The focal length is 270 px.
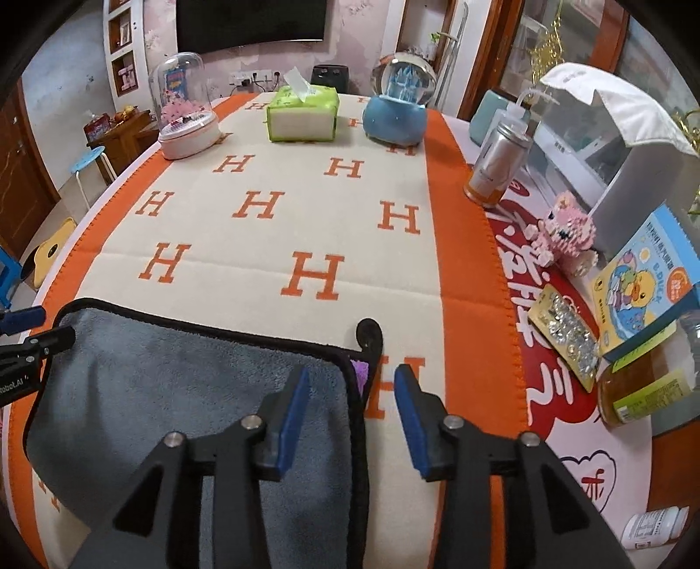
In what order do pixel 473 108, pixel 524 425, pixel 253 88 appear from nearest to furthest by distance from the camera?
pixel 524 425 < pixel 473 108 < pixel 253 88

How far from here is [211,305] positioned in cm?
19.2

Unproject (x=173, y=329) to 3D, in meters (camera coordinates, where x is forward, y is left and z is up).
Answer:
(0.170, 0.136, -0.022)

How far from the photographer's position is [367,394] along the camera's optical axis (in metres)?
0.16

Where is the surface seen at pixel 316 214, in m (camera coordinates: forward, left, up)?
(0.256, 0.036, 0.086)

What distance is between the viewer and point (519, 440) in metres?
0.07

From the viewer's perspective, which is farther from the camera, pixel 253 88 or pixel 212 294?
pixel 253 88

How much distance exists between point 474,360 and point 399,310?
7.4 cm

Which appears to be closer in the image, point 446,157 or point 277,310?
point 277,310

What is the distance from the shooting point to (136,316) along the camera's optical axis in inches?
6.64

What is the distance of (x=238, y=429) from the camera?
7.3cm

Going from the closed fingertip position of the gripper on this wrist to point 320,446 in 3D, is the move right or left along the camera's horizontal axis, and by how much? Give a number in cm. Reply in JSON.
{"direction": "left", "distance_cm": 1.9}

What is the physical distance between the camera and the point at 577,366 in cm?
19.0

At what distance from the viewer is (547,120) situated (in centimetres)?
30.8

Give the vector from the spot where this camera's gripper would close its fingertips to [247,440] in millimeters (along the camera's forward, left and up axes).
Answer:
(-60, 33, -6)

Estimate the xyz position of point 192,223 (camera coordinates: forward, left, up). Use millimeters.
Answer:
(237, 167, 82)

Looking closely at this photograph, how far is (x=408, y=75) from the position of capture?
0.912ft

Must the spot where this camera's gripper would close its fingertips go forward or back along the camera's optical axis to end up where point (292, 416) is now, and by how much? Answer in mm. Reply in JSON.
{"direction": "back", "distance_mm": 42}

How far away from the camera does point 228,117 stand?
1.314 feet

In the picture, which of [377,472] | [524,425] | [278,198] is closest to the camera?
[377,472]

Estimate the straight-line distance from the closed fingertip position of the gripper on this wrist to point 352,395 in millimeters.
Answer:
29

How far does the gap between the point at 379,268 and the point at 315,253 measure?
5.7cm

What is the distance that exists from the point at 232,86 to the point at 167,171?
5.982 feet

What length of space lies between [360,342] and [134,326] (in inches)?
7.27

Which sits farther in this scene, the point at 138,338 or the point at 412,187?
the point at 412,187

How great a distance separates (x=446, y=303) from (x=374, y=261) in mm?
71

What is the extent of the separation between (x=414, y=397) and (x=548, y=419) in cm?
17.7
